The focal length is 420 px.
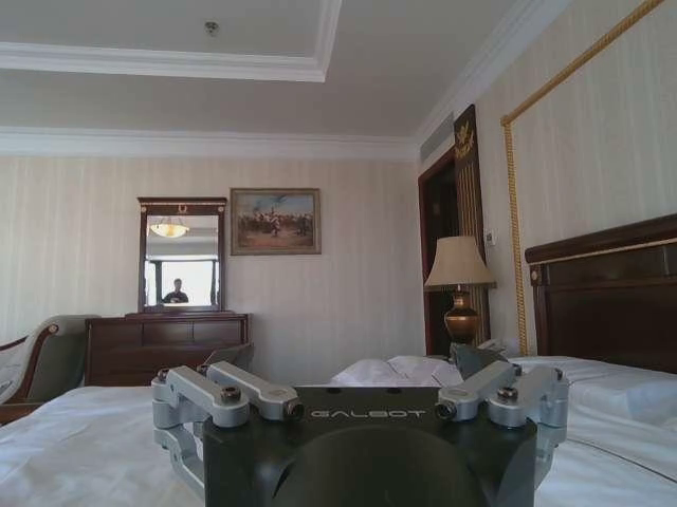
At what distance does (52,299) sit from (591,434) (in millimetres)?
3886

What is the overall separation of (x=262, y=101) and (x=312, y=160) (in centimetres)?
83.2

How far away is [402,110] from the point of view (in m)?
3.41

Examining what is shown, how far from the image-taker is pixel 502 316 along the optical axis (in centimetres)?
247.5

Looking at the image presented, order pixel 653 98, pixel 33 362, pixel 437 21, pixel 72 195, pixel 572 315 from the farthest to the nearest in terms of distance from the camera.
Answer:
pixel 72 195
pixel 33 362
pixel 437 21
pixel 572 315
pixel 653 98

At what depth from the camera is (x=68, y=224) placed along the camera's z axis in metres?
3.52

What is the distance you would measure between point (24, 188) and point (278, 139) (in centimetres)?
221.4

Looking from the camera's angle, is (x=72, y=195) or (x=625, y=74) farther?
(x=72, y=195)

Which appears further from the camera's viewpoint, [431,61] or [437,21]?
[431,61]

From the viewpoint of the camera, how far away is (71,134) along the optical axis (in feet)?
11.61

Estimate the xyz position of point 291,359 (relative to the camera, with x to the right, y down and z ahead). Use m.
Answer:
(-0.366, 0.896, 3.621)

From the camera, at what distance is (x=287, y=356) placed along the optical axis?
11.871 ft

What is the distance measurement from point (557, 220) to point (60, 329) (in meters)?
3.07

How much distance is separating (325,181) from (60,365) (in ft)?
8.45

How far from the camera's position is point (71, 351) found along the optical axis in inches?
119.79

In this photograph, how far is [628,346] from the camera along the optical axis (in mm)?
1539

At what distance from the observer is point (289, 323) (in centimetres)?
366.0

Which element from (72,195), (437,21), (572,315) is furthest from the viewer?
(72,195)

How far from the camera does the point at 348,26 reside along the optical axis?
2.36 m

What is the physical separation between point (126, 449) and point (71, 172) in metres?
3.43

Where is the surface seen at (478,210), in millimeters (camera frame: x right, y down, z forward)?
(969, -312, 2759)

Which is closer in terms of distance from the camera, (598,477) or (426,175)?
(598,477)

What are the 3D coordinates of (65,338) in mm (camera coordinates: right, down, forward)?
(-1900, 576, 2910)
